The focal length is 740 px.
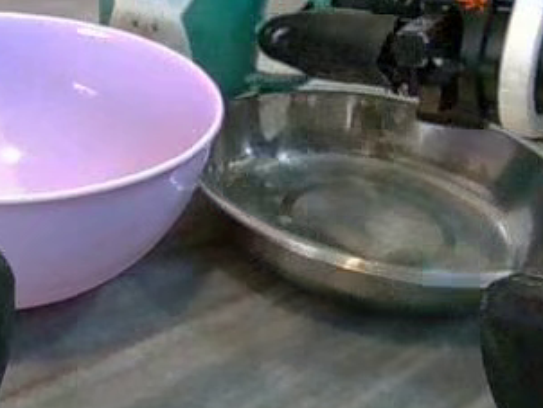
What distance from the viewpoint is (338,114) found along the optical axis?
348 mm

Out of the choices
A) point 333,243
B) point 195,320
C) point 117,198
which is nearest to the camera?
point 117,198

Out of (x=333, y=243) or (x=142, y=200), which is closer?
(x=142, y=200)

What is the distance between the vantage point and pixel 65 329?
0.225 m

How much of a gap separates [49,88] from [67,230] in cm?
11.2

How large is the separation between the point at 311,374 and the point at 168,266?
0.220ft

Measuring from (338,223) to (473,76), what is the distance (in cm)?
7.5

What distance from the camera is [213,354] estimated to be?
0.228 meters

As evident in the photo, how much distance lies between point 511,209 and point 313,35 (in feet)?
0.364

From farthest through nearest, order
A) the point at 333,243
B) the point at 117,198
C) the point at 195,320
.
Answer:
1. the point at 333,243
2. the point at 195,320
3. the point at 117,198

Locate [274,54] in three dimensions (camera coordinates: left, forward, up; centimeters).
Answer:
(-0.1, 32.8, 6.5)

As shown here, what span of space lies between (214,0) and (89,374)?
171 mm

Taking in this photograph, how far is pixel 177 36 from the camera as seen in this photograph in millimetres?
313

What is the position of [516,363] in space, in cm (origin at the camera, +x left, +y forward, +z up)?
(-3.1, 9.5, -2.0)

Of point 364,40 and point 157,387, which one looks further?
point 364,40

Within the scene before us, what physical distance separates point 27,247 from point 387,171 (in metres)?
0.195

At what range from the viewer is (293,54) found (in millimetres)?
318

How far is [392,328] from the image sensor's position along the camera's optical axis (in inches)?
10.09

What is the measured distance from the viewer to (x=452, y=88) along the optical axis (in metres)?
0.279

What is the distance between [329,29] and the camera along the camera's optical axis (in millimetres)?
301

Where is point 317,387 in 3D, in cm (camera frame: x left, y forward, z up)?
(-1.4, 22.5, -5.7)

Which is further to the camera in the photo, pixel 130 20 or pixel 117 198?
pixel 130 20

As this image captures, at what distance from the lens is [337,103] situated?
34.8cm
